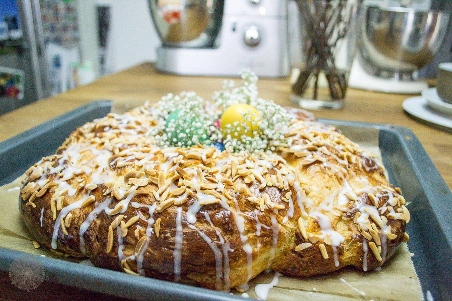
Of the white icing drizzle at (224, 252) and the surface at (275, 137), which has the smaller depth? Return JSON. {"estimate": "white icing drizzle at (224, 252)"}
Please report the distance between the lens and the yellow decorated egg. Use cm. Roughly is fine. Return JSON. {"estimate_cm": 48}
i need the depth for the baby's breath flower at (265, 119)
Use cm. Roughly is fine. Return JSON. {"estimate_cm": 49}
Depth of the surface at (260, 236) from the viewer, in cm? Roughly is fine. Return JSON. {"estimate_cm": 39}
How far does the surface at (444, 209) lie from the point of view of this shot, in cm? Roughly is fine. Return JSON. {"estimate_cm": 41}
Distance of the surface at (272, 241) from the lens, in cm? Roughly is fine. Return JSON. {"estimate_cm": 39}
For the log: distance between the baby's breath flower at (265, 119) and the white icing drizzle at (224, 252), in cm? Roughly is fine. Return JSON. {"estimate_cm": 17}
